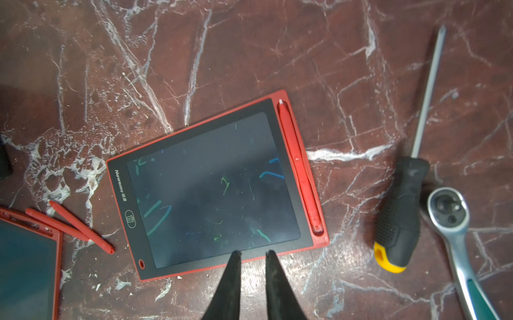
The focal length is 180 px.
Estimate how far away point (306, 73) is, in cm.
16.9
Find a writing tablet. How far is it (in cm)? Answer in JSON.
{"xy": [209, 199], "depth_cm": 19.3}
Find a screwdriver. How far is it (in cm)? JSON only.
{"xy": [398, 222], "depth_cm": 14.0}
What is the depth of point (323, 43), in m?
0.164
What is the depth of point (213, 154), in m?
0.189
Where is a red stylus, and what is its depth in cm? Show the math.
Location: (286, 119)
Endpoints: (279, 99), (319, 235)
Apparent span = sqrt((319 - 279)**2 + (235 - 99)**2) = 142 px
Actual span ~ 12.7 cm
Distance from the camera = focal length * actual span / apparent span = 180 * 12.7 / 142 = 16.1 cm
